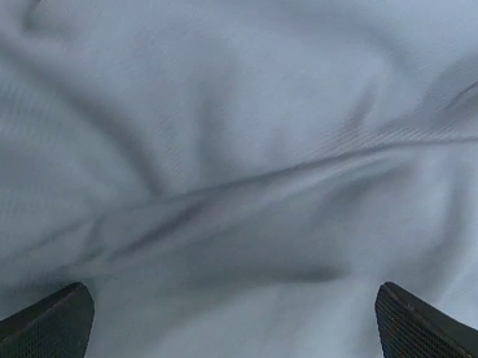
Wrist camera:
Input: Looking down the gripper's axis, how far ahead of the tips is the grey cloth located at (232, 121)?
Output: approx. 4.1 cm
